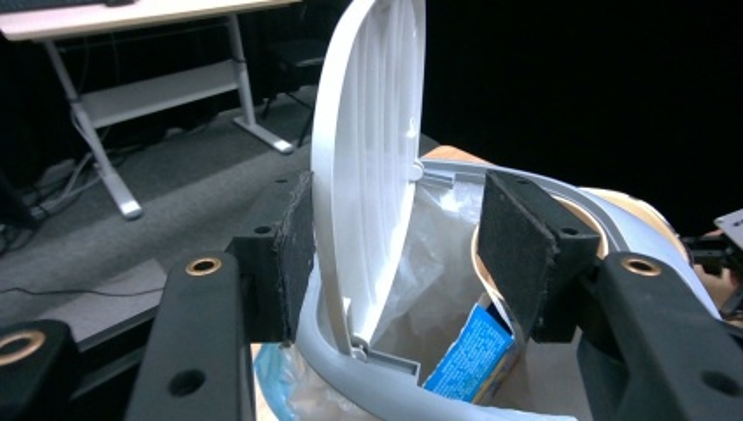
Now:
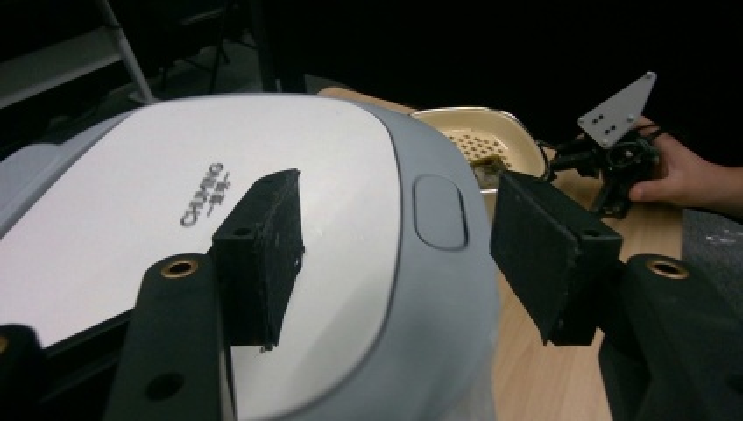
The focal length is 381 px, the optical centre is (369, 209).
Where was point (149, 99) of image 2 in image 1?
[251, 124]
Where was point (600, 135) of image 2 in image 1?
[740, 239]
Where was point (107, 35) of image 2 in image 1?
[232, 67]
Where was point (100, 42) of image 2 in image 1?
[225, 72]
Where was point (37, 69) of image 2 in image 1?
[172, 88]
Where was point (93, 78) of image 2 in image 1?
[210, 100]
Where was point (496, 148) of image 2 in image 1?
hidden
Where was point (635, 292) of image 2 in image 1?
on the gripper
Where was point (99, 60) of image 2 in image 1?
[219, 86]
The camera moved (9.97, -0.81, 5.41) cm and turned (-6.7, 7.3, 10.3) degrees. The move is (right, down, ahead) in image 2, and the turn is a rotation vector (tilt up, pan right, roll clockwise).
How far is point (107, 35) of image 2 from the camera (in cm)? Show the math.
In image 1: (232, 67)
Lens distortion: small
Without the rotation = (232, 67) rotated by (6.7, -7.3, -10.3) degrees = (135, 38)
Shift in x = 135 - 107 = 28 px
Pixels from centre = 135 - 369 = -234 px
Depth = (focal length * move right - pixels from centre * move ahead) / shift = (381 * 9.97 - (-234) * 5.41) / 28 = (3798.57 - (-1265.94)) / 28 = 5064.51 / 28 = 180.9 cm
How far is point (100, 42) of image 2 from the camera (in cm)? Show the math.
In image 1: (225, 72)
Lens distortion: small
Without the rotation = (225, 72) rotated by (6.7, -7.3, -10.3) degrees = (128, 45)
Shift in x = 128 - 100 = 28 px
Pixels from centre = 128 - 369 = -241 px
Depth = (focal length * move right - pixels from centre * move ahead) / shift = (381 * 9.97 - (-241) * 5.41) / 28 = (3798.57 - (-1303.81)) / 28 = 5102.38 / 28 = 182.2 cm
